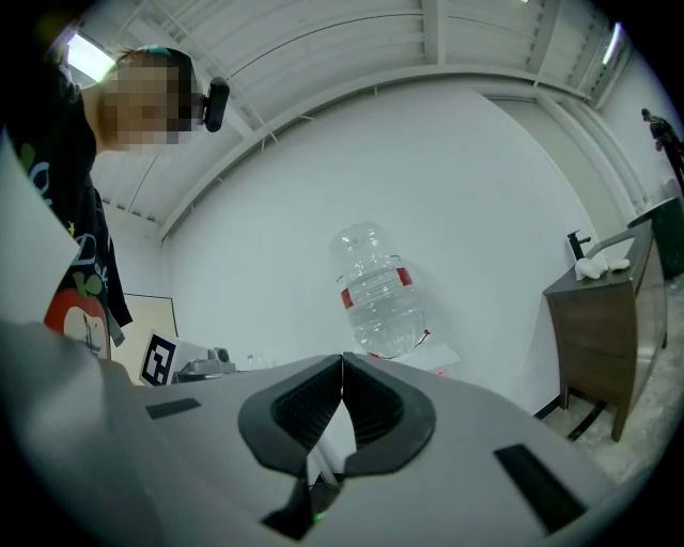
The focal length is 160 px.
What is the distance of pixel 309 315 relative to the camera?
2.581 feet

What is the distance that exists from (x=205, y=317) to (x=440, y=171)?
6.274ft

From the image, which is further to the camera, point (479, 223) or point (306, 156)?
point (306, 156)

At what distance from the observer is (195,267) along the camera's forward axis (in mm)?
1211

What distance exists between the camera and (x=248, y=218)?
1071mm

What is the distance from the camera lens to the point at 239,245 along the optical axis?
104.1cm

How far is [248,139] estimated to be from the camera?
1.094 m

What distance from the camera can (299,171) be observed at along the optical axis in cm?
101.1

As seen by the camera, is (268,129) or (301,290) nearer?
(301,290)

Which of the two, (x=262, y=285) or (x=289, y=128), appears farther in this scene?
(x=289, y=128)

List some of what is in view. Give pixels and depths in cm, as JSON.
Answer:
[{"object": "bottle", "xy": [376, 294], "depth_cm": 45.7}]

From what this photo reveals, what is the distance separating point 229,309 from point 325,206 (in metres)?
0.935

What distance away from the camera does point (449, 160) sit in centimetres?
72.7

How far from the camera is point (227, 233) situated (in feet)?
3.689

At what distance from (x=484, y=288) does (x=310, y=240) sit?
35.22 inches

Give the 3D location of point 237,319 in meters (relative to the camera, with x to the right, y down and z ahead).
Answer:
(-0.689, 0.314, 0.924)

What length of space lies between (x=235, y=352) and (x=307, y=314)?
617 mm

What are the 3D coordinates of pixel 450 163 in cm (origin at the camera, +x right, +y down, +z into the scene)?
(61.4, -62.0, 72.2)
